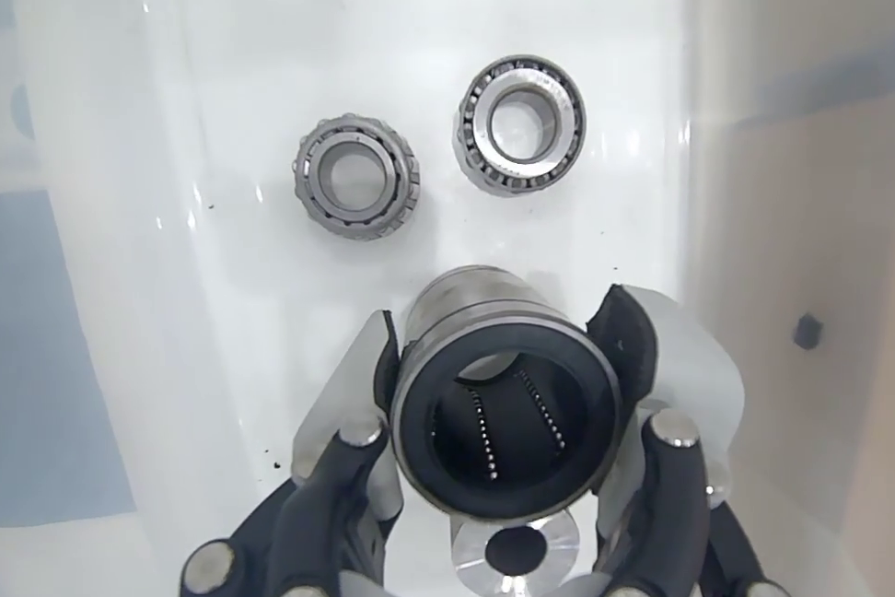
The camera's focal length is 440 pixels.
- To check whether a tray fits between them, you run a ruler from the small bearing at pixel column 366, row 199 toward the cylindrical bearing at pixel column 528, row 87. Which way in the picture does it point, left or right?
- Right.
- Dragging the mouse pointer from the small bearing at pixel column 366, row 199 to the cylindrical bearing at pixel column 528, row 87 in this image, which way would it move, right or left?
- Right.
